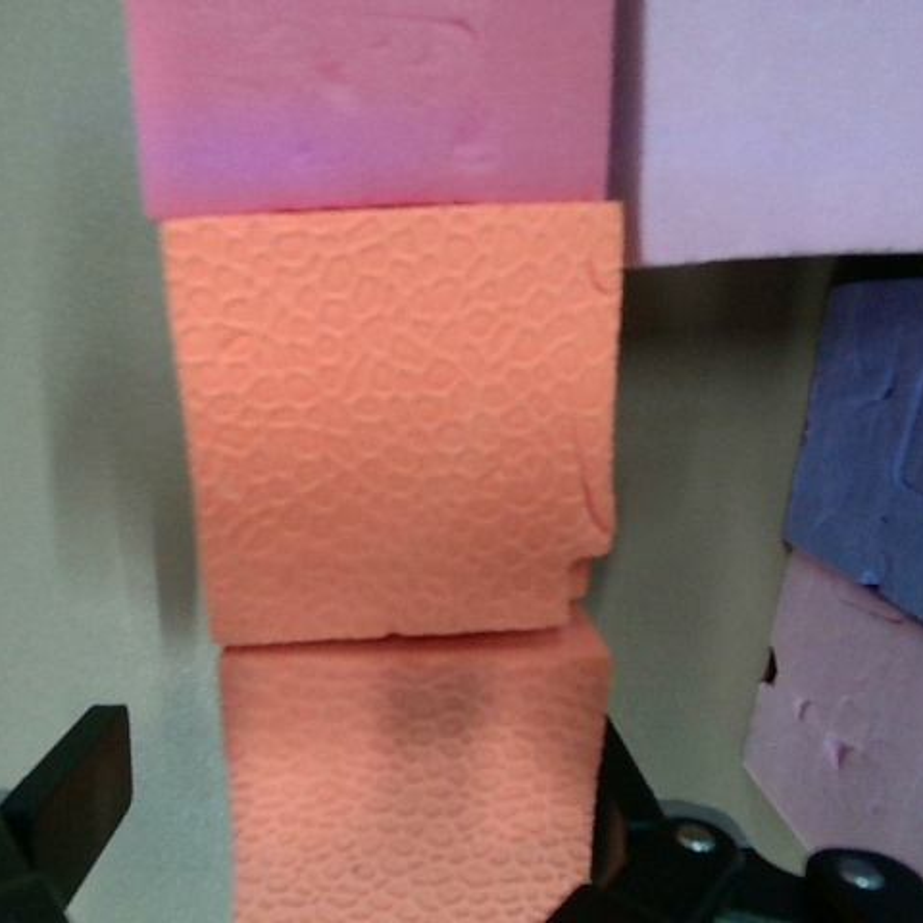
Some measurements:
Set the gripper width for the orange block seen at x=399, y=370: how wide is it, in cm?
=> 5.7 centimeters
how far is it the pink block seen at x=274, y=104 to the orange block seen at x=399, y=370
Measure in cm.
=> 3.6 centimeters
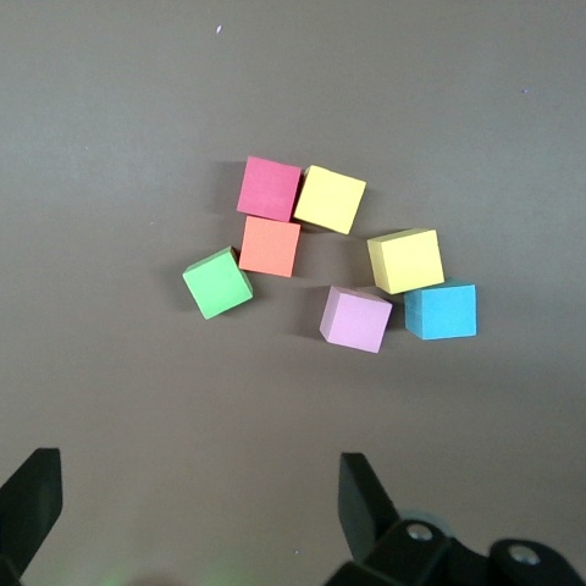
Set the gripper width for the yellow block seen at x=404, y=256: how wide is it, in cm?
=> 7.6 centimeters
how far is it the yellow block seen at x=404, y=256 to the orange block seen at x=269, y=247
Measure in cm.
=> 15.0 centimeters
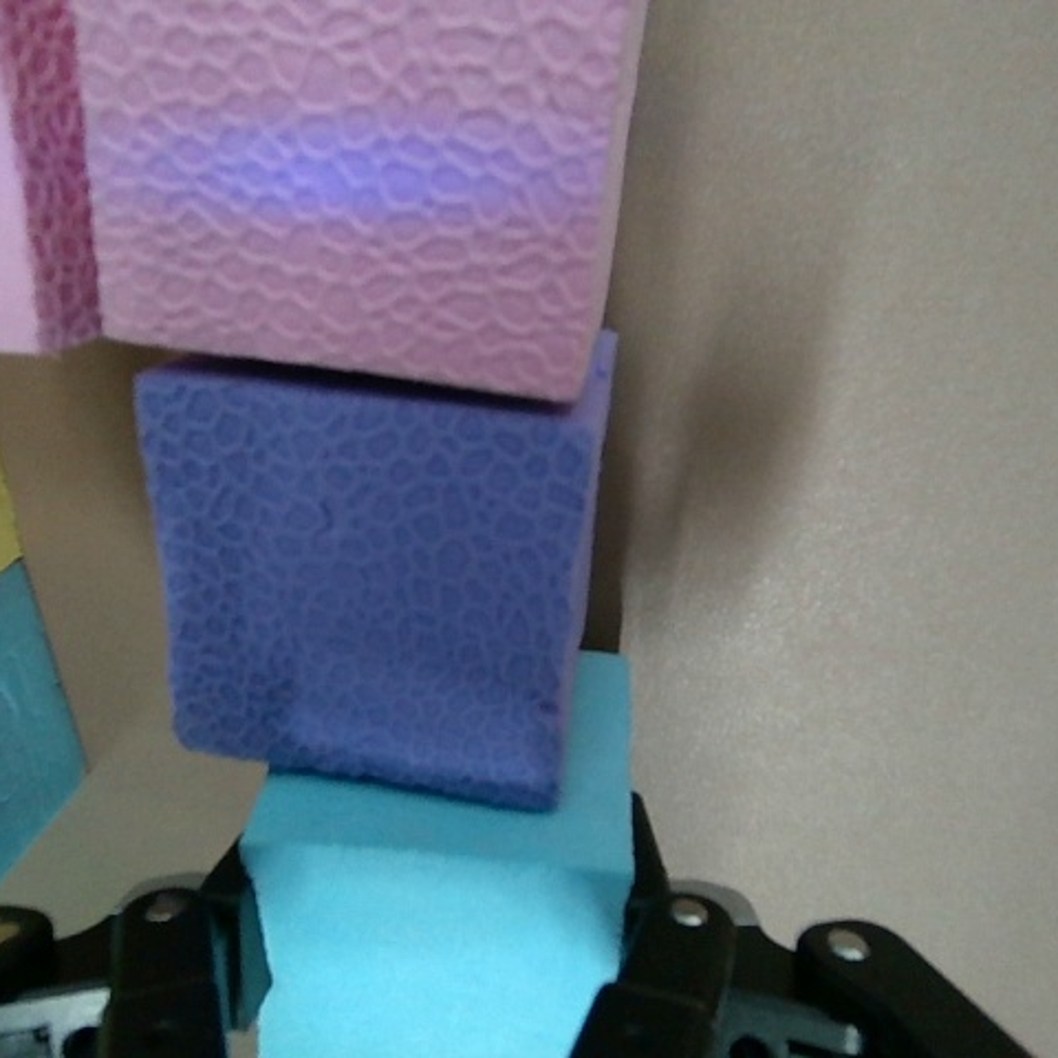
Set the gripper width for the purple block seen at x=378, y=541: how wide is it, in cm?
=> 5.8 centimeters
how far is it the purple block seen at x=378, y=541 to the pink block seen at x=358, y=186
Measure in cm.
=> 4.3 centimeters
